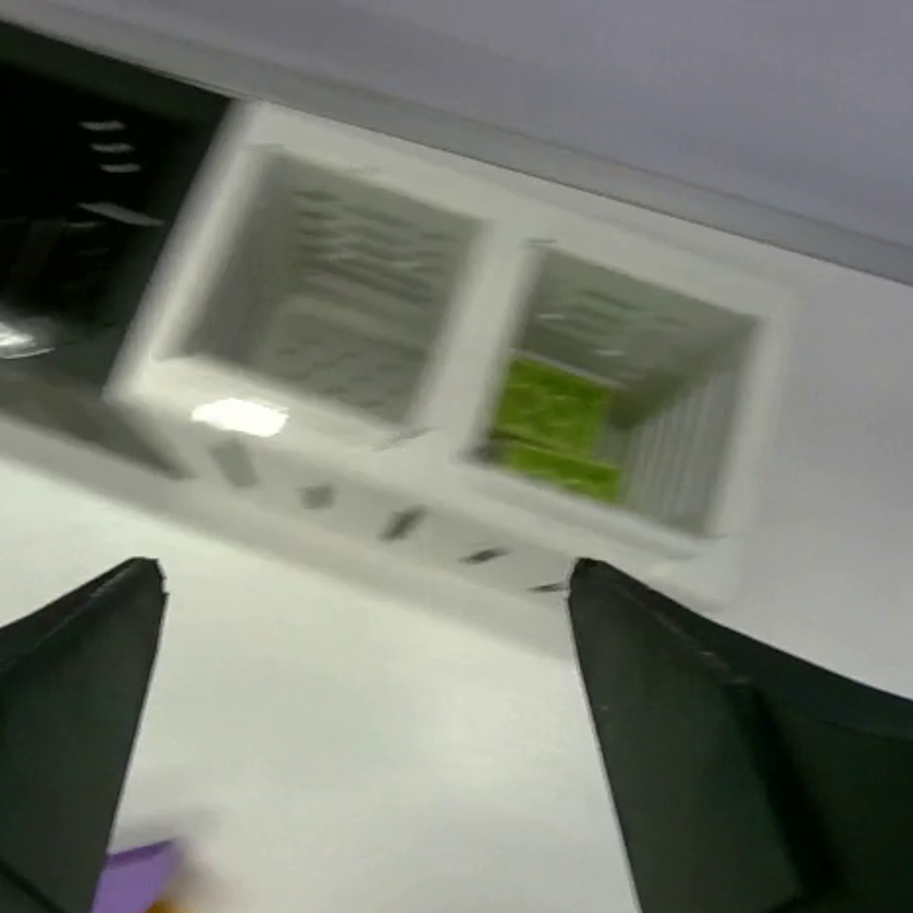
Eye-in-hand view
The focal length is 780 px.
[request] The lime green brick at (555, 422): left or right of the hand?
[reply] right
[request] please estimate depth for the lime green brick at (555, 422)
[reply] Its depth is about 32.4 centimeters.
[request] L/R offset to the end white bin at (647, 298) from the tips?
[reply] 9.2 centimeters to the right to line up with the end white bin at (647, 298).
